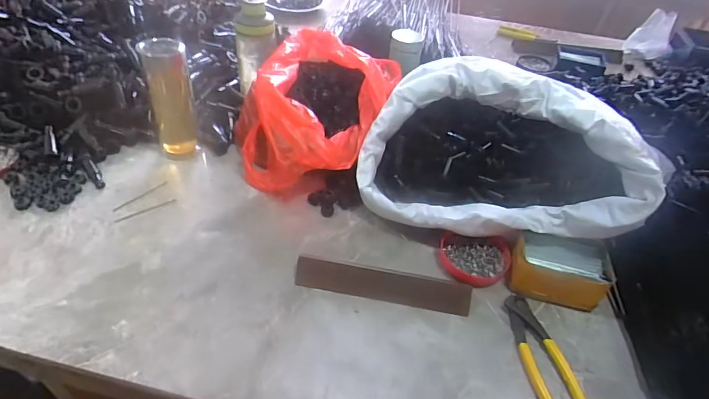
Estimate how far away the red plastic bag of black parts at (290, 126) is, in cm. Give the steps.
Opposite edges: (336, 36), (255, 189)
True size ≈ 28.5 cm
Apparent size = √((336 − 255)² + (189 − 36)²) = 173 px
Focal length ≈ 430 px
Distance from the camera = focal length × true size ÷ apparent size = 430 × 28.5 ÷ 173 = 70.8 cm
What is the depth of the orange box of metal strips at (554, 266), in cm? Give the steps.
Opposite edges: (511, 261), (614, 279)
True size ≈ 13.6 cm
Apparent size = √((614 − 511)² + (279 − 261)²) = 105 px
Distance from the camera = focal length × true size ÷ apparent size = 430 × 13.6 ÷ 105 = 55.7 cm
